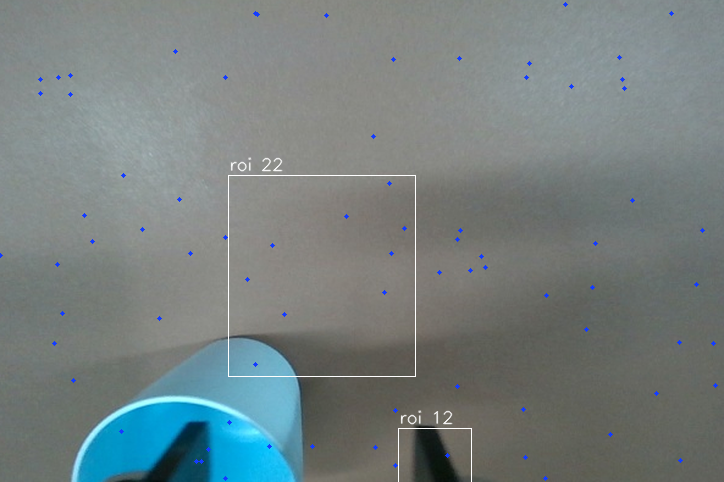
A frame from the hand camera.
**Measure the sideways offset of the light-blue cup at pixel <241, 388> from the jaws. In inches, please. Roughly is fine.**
1 left

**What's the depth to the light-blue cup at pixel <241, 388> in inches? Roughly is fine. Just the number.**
6

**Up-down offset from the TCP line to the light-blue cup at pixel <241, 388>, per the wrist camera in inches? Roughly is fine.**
1 up

